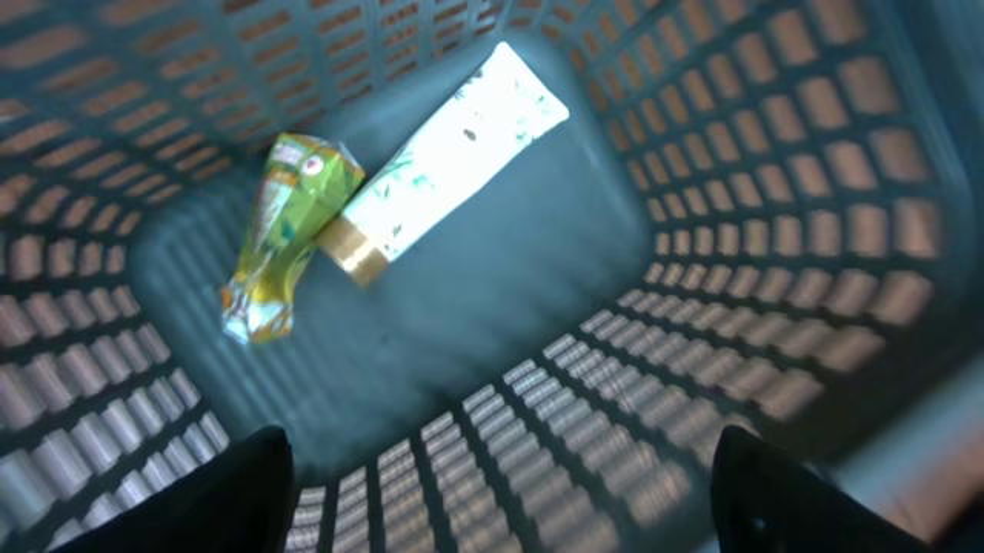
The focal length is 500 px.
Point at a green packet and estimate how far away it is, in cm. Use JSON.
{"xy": [312, 171], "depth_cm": 31.6}
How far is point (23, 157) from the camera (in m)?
0.23
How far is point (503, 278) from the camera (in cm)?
39.5
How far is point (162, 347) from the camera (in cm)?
32.6
